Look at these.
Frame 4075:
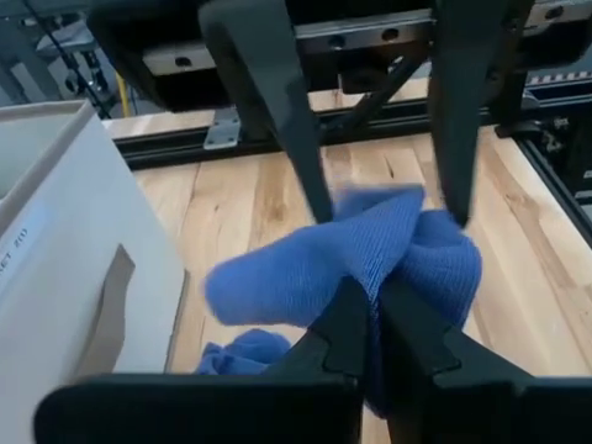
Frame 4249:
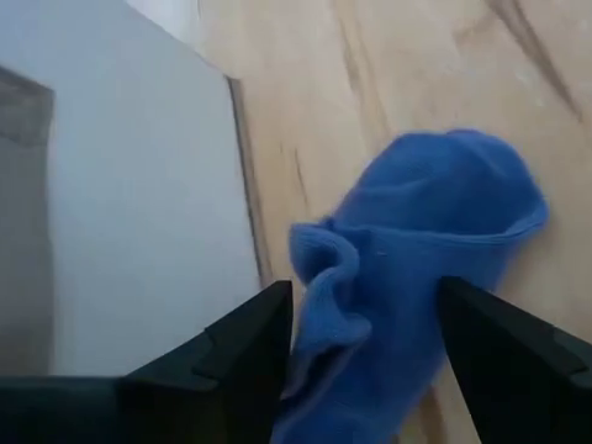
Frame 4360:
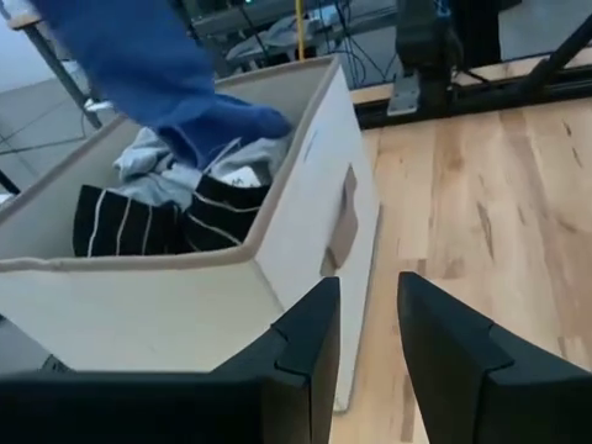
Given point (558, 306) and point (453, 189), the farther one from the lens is point (453, 189).
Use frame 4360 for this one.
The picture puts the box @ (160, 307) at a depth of 28.6 centimetres.
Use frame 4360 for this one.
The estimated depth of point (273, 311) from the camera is 25.5 centimetres.
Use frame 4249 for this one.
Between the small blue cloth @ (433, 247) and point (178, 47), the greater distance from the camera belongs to point (178, 47).
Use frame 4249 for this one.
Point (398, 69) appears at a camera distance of 16.2 centimetres.
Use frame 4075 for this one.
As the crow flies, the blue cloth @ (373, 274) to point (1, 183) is 41.5 centimetres.
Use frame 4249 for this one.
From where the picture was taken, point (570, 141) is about 11.4 centimetres away.
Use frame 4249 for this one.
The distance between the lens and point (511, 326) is 7.0 centimetres.
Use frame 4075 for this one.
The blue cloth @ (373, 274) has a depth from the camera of 9.9 centimetres.
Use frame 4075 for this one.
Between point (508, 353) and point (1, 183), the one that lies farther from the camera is point (1, 183).
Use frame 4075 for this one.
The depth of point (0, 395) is 21.5 centimetres.
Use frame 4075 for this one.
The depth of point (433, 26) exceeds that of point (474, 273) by 3.4 centimetres.
